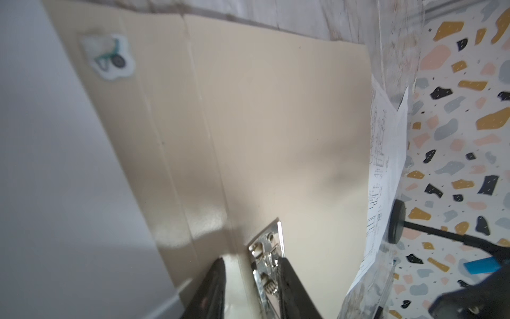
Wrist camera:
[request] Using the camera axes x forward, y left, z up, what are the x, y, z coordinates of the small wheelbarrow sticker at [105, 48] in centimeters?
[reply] (5.6, 4.6, 3.5)
